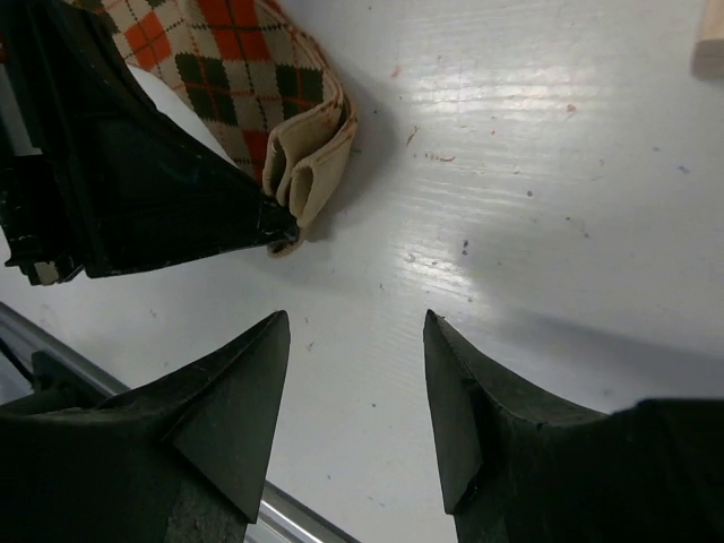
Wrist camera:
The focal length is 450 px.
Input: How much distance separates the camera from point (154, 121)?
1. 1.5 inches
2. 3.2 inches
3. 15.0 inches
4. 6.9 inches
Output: 4
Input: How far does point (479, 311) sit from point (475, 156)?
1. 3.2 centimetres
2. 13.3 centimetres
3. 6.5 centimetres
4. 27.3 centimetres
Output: 3
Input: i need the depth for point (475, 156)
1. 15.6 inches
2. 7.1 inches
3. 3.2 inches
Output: 2
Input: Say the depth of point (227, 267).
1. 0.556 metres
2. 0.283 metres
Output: 2
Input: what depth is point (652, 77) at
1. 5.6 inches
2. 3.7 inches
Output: 1
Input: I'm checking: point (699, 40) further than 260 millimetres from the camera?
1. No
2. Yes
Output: 1
